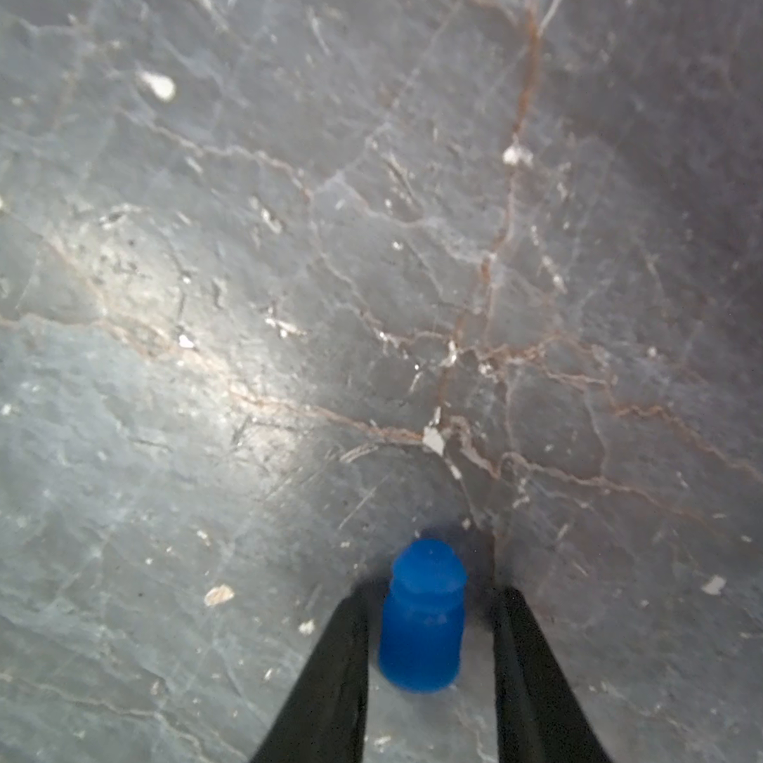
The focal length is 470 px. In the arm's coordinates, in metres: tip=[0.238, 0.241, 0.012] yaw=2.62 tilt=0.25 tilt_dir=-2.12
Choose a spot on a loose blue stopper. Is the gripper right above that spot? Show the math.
Loose blue stopper: at (421, 628)
Where the gripper would land: (427, 635)
Offset right in the image ≈ -0.001 m
Offset up in the image ≈ 0.006 m
Image right, in the arm's axes = (cos(yaw), sin(yaw)) = (cos(2.62), sin(2.62)) = (-0.867, 0.498)
Image up, in the arm's axes = (-sin(yaw), cos(yaw)) = (-0.498, -0.867)
Move = offset right · image right + offset up · image up = -0.001 · (-0.867, 0.498) + 0.006 · (-0.498, -0.867) = (-0.002, -0.006) m
Target = tip + move = (0.238, 0.241) + (-0.002, -0.006) = (0.236, 0.235) m
Distance to move = √((-0.002)² + (-0.006)²) = 0.006 m
Lined up (within 0.02 m)? 0.006 < 0.02, so yes
